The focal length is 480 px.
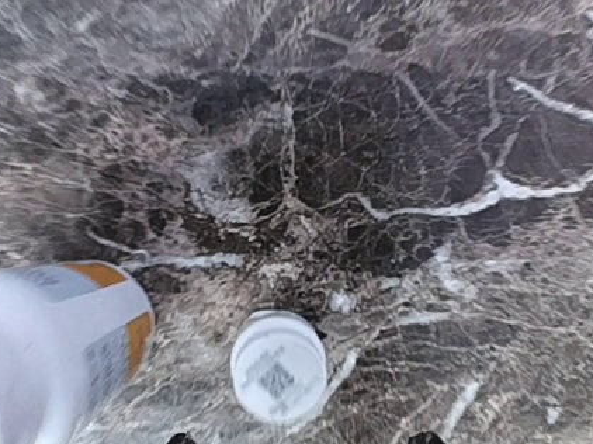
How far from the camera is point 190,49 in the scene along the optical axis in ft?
0.582

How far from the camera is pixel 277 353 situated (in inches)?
4.95

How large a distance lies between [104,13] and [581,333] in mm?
246

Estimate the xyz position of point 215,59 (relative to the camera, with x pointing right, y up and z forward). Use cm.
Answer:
(-3.1, 6.3, 17.8)

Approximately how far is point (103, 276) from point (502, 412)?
165 mm

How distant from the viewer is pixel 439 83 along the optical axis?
18.3 cm

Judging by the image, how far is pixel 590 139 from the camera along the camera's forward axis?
0.613 ft

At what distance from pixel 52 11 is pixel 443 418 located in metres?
0.235

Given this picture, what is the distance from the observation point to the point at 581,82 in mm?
188

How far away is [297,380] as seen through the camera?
0.125 meters

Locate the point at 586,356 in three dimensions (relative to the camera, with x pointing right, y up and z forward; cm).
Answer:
(12.9, -6.1, 18.3)

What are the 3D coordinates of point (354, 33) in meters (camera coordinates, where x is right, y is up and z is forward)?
(0.023, 0.075, 0.182)

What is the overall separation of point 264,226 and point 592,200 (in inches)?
5.64

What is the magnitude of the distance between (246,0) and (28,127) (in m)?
0.102

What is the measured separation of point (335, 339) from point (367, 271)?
0.092ft

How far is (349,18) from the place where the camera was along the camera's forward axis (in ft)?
0.596

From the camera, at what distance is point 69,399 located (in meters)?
0.094

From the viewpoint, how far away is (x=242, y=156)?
0.581 ft
